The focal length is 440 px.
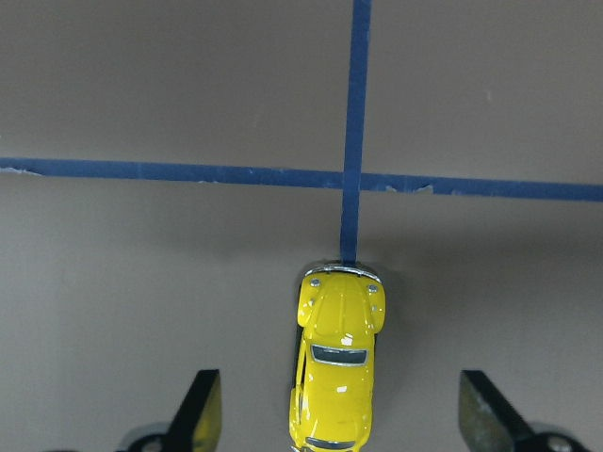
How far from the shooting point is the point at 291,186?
24.5cm

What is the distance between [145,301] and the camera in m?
0.258

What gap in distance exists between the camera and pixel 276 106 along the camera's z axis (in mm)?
239

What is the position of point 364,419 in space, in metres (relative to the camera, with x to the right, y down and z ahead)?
(0.028, 0.098, 0.222)

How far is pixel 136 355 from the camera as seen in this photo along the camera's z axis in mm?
264

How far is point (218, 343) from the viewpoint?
0.856 feet

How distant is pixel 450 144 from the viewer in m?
0.239

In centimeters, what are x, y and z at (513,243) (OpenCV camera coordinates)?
(11.4, 1.0, 24.6)

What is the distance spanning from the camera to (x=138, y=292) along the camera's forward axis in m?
0.257

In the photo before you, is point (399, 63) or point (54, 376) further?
point (54, 376)

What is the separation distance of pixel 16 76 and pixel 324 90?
0.169 metres

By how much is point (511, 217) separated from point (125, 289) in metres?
0.223

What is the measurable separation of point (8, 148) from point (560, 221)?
0.310m

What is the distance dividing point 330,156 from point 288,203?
3.5 centimetres

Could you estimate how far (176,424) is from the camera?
0.112 metres

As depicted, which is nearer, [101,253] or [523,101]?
[523,101]

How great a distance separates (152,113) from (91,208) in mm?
65

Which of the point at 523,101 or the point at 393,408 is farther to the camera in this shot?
the point at 393,408

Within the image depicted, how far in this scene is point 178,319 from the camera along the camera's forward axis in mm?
259

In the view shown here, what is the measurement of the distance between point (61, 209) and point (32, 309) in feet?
0.210

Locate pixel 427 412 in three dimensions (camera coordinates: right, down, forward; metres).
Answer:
(0.071, 0.113, 0.264)
